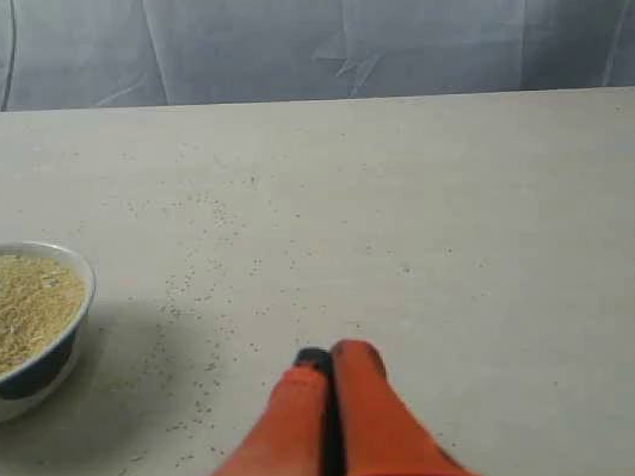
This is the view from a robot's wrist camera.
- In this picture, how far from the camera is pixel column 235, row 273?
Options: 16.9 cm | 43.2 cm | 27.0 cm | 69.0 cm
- 43.2 cm
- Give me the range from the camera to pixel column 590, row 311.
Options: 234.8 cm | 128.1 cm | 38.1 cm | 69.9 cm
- 38.1 cm
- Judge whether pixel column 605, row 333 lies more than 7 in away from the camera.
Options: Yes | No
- Yes
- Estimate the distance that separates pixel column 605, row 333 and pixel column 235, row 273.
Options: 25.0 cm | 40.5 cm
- 25.0 cm
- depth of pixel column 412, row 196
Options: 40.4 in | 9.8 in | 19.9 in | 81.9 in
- 19.9 in
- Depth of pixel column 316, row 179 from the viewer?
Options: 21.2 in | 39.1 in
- 21.2 in
